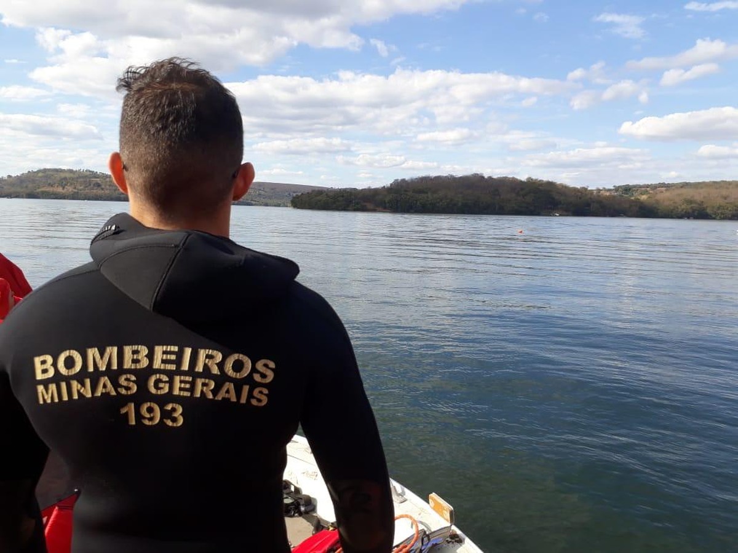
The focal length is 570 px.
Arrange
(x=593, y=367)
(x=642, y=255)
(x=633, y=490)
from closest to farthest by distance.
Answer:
(x=633, y=490)
(x=593, y=367)
(x=642, y=255)

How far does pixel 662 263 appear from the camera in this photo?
43844 millimetres

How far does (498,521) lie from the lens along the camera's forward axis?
852 centimetres

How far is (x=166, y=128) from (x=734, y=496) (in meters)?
11.0

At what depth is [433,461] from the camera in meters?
10.3

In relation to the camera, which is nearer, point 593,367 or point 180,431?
point 180,431

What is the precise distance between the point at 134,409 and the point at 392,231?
74.9 meters

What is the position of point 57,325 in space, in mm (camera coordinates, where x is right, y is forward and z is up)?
(-830, 1518, -130)

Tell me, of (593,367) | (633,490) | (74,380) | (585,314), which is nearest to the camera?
(74,380)

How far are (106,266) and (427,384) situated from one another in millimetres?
13153

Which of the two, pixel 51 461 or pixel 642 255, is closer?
pixel 51 461

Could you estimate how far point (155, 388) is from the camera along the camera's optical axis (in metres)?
1.53

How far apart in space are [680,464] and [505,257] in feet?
117

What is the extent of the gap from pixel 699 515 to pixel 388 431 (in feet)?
17.7

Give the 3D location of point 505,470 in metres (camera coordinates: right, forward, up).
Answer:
(2.38, 9.96, -3.41)

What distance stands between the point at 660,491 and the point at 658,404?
436cm

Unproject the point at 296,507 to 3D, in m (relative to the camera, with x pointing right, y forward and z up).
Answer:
(-0.73, 5.77, -2.34)

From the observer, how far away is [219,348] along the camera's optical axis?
5.05 feet

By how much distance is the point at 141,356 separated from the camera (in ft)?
5.00

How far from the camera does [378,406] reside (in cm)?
1258

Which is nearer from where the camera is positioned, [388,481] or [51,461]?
[388,481]

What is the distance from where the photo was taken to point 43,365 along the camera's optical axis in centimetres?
152

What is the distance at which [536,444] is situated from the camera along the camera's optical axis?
10.9 meters
